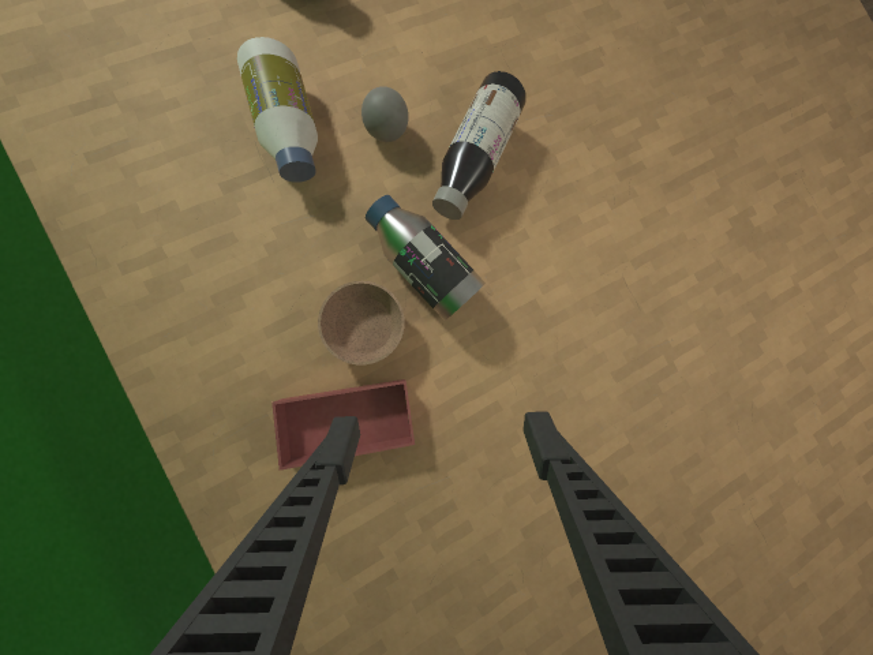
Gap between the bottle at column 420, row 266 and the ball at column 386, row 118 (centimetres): 6 centimetres
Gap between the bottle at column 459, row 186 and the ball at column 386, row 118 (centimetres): 4 centimetres
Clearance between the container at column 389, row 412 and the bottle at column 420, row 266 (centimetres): 6 centimetres
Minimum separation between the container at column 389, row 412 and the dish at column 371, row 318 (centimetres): 2 centimetres
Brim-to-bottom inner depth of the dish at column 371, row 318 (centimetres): 2 centimetres
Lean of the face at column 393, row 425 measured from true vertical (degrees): 90°
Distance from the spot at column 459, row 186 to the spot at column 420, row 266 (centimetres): 8 centimetres
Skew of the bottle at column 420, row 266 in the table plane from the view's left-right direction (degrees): 47°
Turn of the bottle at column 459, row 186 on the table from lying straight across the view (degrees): 65°
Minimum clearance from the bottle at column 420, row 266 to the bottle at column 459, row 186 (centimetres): 2 centimetres
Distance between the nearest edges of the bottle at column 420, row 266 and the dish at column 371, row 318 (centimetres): 2 centimetres
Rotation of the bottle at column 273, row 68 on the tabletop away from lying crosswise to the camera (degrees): 74°
